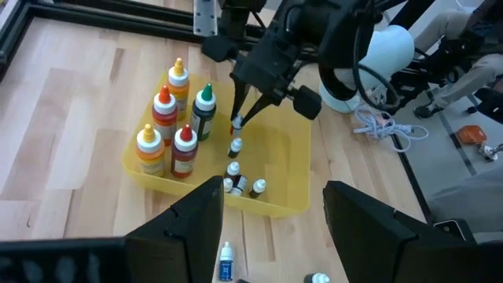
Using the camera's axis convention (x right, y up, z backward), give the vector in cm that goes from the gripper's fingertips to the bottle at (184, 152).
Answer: (-9.8, 0.9, -21.1)
